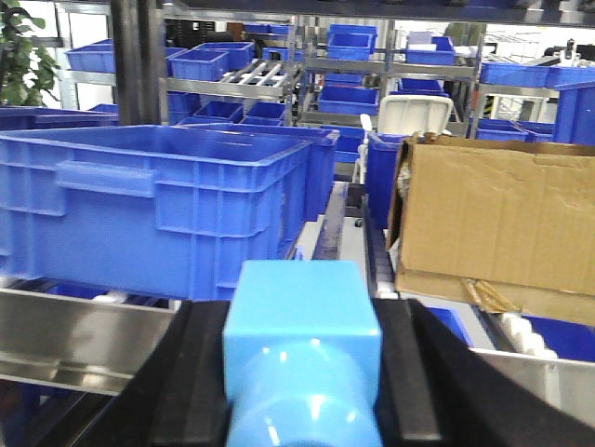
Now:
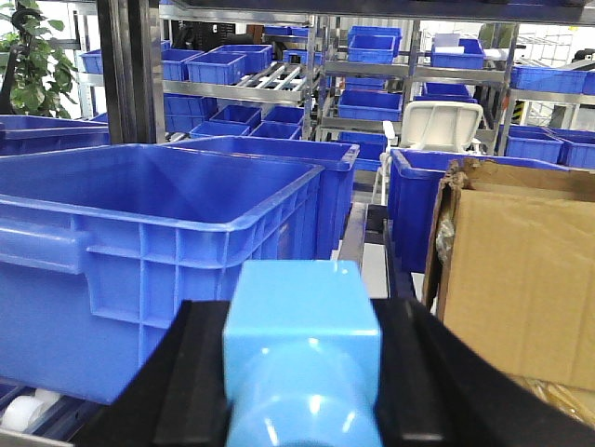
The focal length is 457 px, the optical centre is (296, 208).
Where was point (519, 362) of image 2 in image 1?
[457, 267]
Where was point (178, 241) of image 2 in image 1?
[221, 174]
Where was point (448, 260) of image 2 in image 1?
[406, 196]
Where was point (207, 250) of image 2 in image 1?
[241, 180]
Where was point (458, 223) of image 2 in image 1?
[413, 168]
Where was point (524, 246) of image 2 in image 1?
[459, 183]
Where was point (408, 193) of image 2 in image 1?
[381, 163]
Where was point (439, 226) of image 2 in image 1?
[399, 173]
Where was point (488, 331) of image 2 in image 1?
[435, 245]
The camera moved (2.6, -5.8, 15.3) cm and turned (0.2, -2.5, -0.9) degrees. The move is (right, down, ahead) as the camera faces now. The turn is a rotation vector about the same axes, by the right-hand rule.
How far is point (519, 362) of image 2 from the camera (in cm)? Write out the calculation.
Match in image 1: (457, 267)
Lens distortion: small
Corrected for the turn = (457, 267) rotated by (-0.2, 2.5, 0.9) degrees = (479, 272)
Disparity in y = 272 - 362 = -90 px
Pixels from centre = 272 - 208 = 64 px
Depth = (focal length * move down - pixels from centre * move ahead) / disparity = (457 * (-5.8) - 64 * 15.3) / (-90) = (-2650.6 - 979.2) / (-90) = -3629.8 / (-90) = 40.3 cm
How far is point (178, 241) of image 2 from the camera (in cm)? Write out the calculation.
Match in image 1: (221, 174)
Lens distortion: small
Corrected for the turn = (221, 174) rotated by (-0.2, 2.5, 0.9) degrees = (242, 175)
Disparity in y = 175 - 241 = -66 px
Pixels from centre = 175 - 208 = -33 px
Depth = (focal length * move down - pixels from centre * move ahead) / disparity = (457 * (-5.8) - (-33) * 15.3) / (-66) = (-2650.6 - (-504.9)) / (-66) = -2145.7 / (-66) = 32.5 cm
